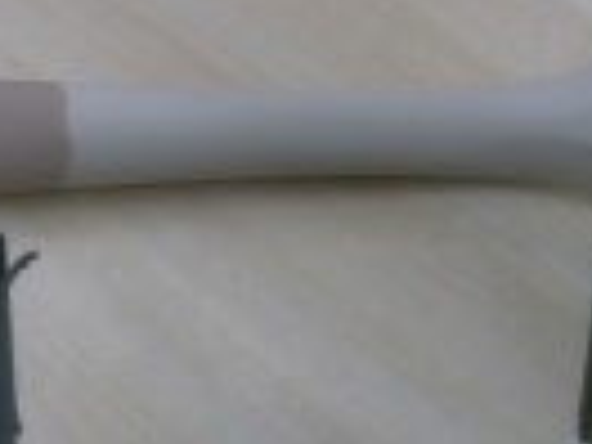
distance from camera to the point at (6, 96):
14 centimeters
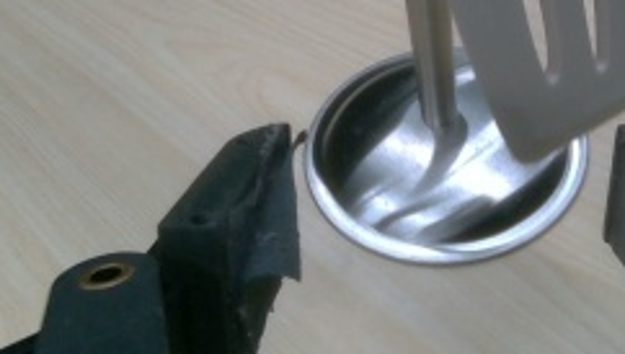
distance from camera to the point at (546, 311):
23 centimeters
